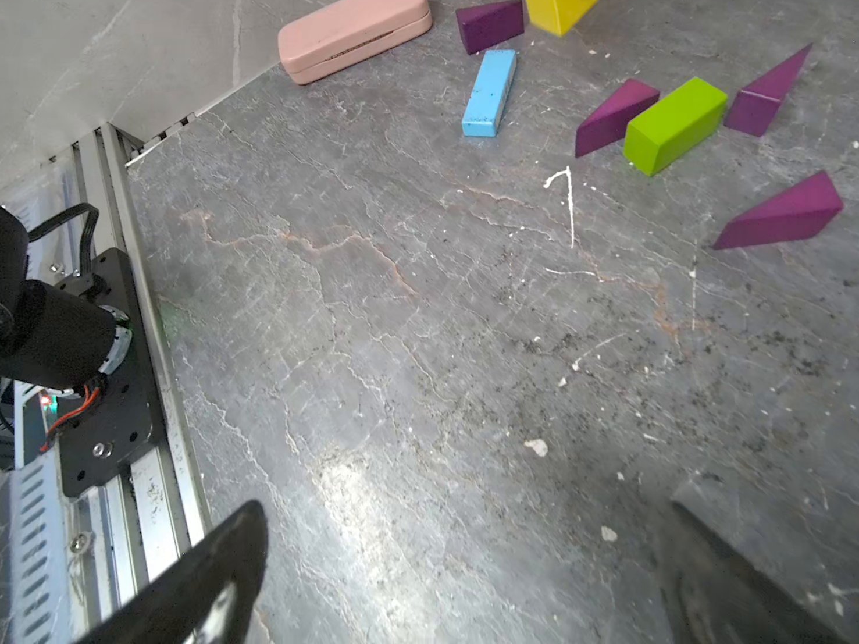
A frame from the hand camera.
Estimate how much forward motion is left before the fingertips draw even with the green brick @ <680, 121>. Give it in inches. 8.8
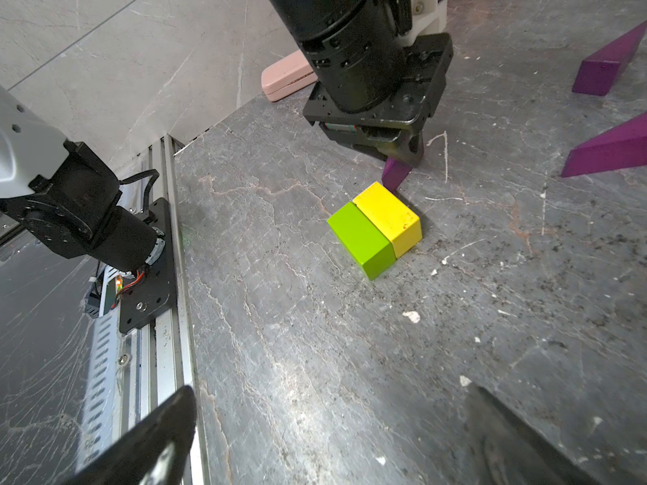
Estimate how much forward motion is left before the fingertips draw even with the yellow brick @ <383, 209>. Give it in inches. 6.3
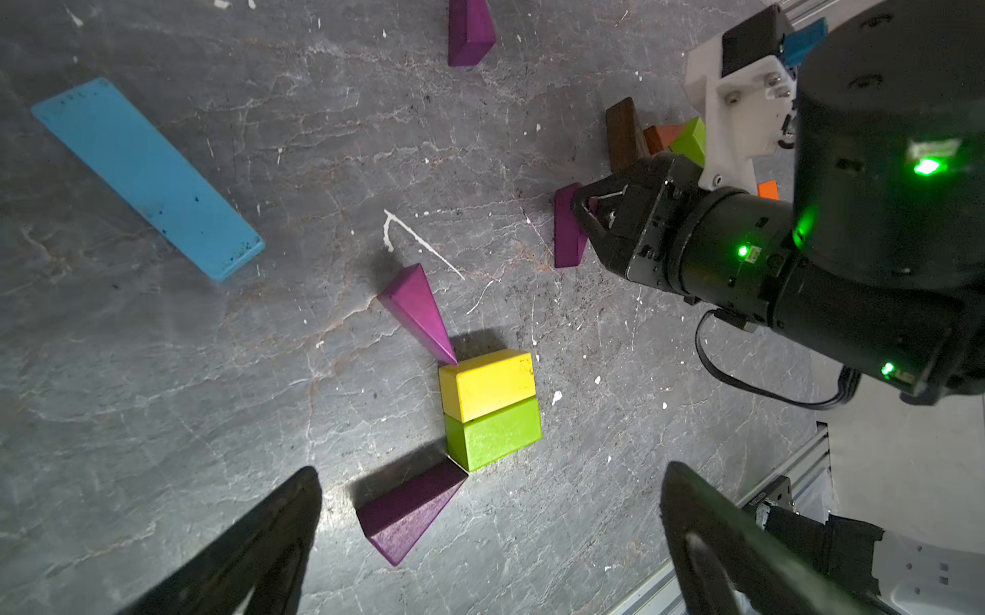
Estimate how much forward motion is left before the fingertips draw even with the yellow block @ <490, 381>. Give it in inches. 4.4
